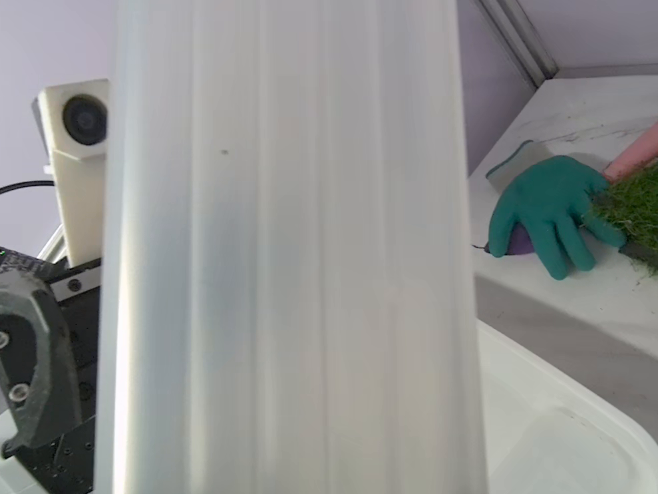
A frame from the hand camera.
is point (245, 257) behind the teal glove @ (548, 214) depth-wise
No
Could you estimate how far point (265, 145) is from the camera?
Around 0.083 meters
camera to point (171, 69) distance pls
Around 0.084 meters
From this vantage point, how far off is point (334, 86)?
Around 0.087 meters
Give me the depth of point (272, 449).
Around 0.074 meters
